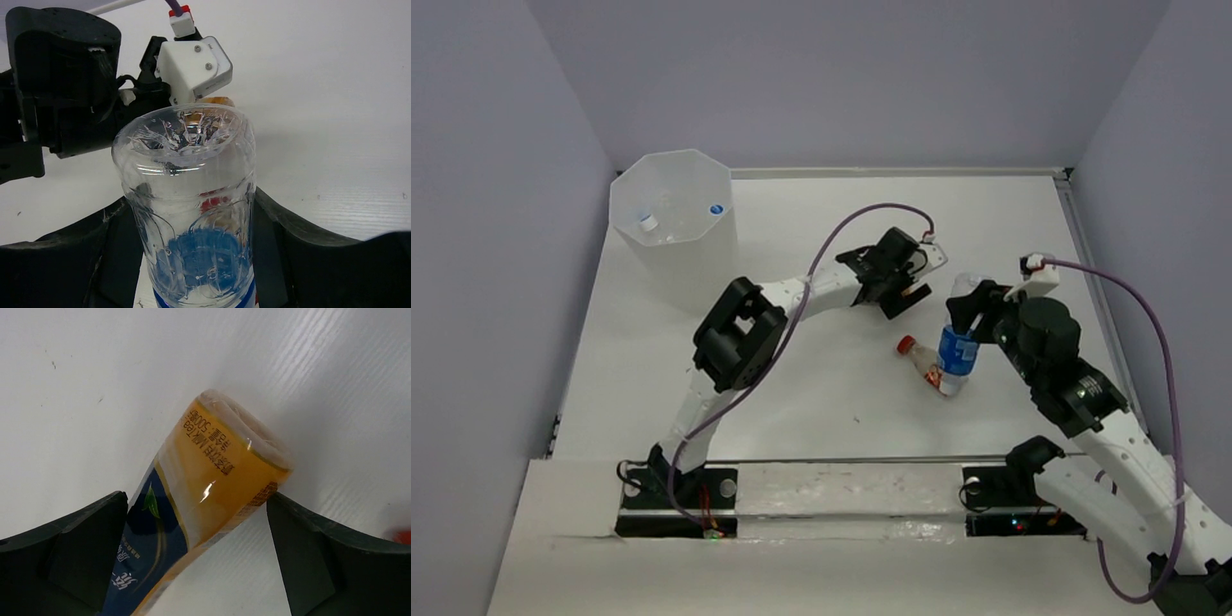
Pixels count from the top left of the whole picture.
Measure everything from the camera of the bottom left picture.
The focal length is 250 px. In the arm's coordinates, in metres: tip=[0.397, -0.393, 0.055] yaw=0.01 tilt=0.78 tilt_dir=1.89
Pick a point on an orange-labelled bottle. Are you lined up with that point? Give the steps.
Orange-labelled bottle: pixel (218, 474)
Going straight down, the gripper lands at: (197, 493)
Gap right in the picture ≈ 0.022 m
Gap up in the picture ≈ 0.019 m
Picture right, in the arm's axes = (cos(yaw), sin(yaw)) = (cos(0.01), sin(0.01)) = (1.000, 0.010)
Picture up, in the arm's axes = (-sin(yaw), cos(yaw)) = (-0.010, 1.000)
Move = gap right × picture right + gap up × picture up = 0.022 × (1.000, 0.010) + 0.019 × (-0.010, 1.000) = (0.022, 0.019) m
Goal = tip + move = (0.397, -0.393) + (0.022, 0.019) = (0.419, -0.374) m
Distance to move = √(0.022² + 0.019²) = 0.029 m
Lined up (within 0.02 m)? 0.029 ≥ 0.02, so no
